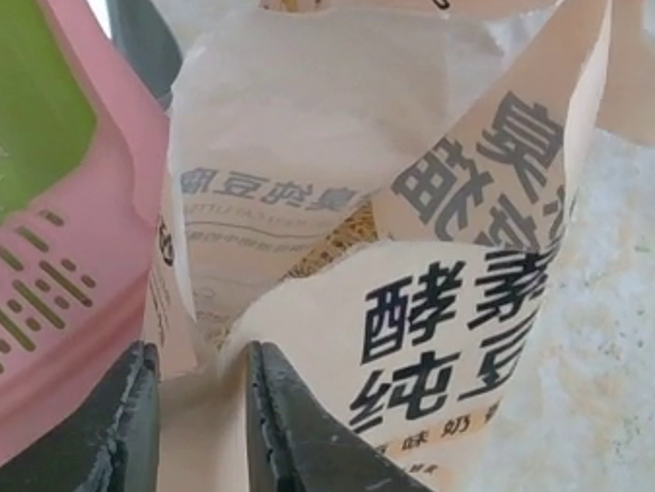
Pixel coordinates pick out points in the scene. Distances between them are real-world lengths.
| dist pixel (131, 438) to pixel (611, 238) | 48.5 centimeters |
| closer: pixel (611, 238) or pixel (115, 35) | pixel (115, 35) |
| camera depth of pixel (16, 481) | 8.3 centimeters |
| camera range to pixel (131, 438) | 11.0 centimeters |
